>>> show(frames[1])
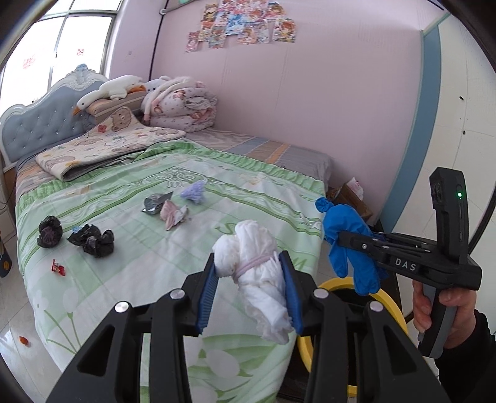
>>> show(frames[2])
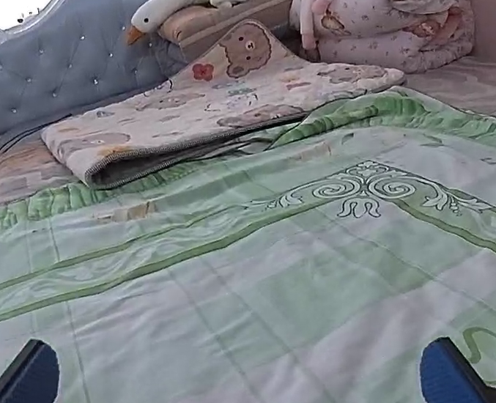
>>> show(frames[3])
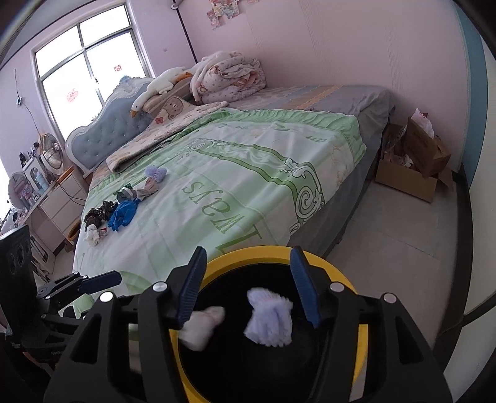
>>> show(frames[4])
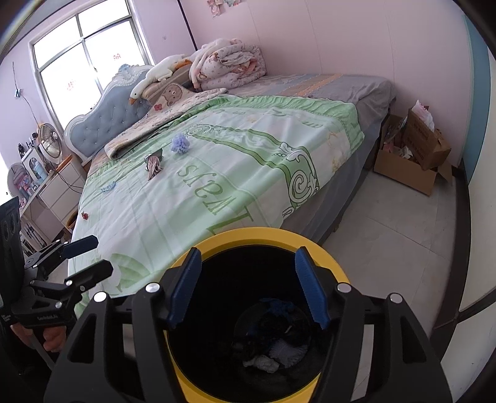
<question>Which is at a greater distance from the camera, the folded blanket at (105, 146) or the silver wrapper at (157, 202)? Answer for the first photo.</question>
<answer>the folded blanket</answer>
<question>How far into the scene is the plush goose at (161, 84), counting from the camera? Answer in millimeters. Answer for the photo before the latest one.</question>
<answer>1593 millimeters</answer>
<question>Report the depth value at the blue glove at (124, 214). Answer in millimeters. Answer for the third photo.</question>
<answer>453 millimeters</answer>
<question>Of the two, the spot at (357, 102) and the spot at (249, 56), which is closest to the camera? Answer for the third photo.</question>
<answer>the spot at (357, 102)</answer>
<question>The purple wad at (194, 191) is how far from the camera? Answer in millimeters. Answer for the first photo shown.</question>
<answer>509 millimeters</answer>
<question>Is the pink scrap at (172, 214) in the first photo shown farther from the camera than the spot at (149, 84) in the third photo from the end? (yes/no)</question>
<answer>no</answer>
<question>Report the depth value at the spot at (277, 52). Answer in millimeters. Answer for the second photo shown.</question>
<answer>1679 millimeters</answer>
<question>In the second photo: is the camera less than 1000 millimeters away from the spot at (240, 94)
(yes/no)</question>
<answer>no</answer>
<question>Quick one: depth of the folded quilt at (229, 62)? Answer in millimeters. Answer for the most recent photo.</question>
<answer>1268 millimeters</answer>
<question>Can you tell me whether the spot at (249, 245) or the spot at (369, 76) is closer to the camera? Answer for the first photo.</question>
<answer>the spot at (249, 245)</answer>
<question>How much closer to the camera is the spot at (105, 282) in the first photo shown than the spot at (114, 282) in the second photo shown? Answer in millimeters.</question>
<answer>277 millimeters</answer>
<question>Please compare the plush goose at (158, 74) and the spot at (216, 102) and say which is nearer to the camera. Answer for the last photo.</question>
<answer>the spot at (216, 102)</answer>
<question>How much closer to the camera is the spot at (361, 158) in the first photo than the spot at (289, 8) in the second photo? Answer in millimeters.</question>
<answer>364 millimeters</answer>
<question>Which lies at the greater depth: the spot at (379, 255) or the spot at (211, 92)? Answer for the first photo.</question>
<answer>the spot at (211, 92)</answer>
